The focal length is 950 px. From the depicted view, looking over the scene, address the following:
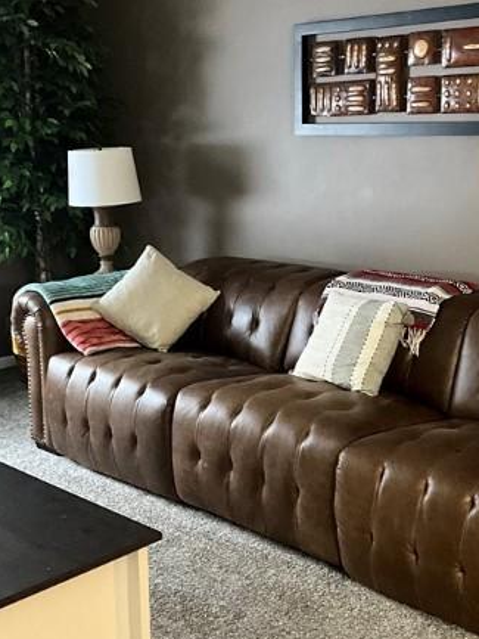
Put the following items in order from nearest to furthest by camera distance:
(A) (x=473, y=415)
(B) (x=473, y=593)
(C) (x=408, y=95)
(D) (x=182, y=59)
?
1. (B) (x=473, y=593)
2. (A) (x=473, y=415)
3. (C) (x=408, y=95)
4. (D) (x=182, y=59)

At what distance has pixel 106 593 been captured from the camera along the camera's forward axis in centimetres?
220

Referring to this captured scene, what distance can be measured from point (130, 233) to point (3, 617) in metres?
3.44

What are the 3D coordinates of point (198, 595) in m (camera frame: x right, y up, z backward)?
(-0.12, -0.82, -2.86)

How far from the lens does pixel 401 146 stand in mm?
3801

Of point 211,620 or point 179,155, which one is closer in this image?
point 211,620

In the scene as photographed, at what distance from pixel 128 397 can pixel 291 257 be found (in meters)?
1.21

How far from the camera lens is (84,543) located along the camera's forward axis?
2.18 metres

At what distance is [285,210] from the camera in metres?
4.36

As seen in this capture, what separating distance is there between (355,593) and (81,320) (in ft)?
5.63

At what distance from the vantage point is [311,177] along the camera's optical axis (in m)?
4.21

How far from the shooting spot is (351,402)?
10.3ft

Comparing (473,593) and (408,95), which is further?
(408,95)

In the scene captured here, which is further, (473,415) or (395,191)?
(395,191)

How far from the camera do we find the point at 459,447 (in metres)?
2.69

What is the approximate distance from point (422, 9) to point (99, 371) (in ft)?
6.12

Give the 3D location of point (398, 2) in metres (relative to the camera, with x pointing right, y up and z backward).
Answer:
(0.63, 1.25, -3.71)

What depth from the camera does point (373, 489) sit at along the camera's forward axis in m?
2.70

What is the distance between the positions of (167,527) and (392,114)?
6.00ft

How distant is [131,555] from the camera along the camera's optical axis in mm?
2199

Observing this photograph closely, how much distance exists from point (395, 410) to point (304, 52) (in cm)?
177

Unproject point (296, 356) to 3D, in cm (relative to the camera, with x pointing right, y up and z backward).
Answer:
(22, -14, -369)

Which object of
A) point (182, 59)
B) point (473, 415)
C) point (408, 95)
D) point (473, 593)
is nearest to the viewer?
point (473, 593)
